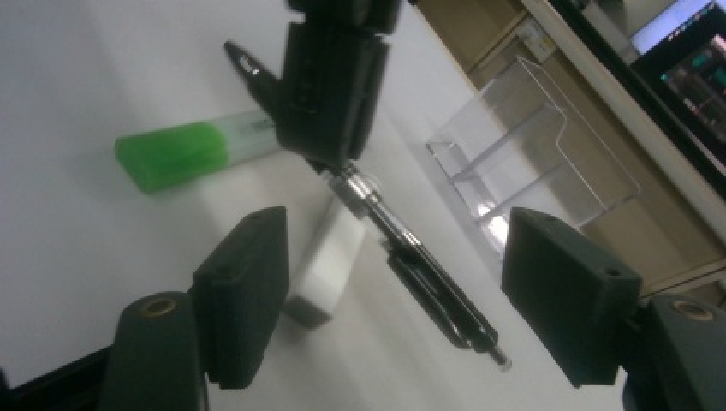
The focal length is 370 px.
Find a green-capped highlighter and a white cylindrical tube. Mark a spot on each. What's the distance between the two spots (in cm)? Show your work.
Green-capped highlighter: pixel (184, 149), depth: about 16.1 cm
White cylindrical tube: pixel (331, 257), depth: about 16.8 cm
Gap across the image: about 7.9 cm
Depth gap = 16.8 - 16.1 = 0.7 cm
Distance = sqrt(gap across the image^2 + depth gap^2) = sqrt(7.9^2 + 0.7^2) = 7.9 cm
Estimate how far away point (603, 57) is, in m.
0.95
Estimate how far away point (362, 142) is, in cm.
12.8
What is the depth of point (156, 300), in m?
0.06
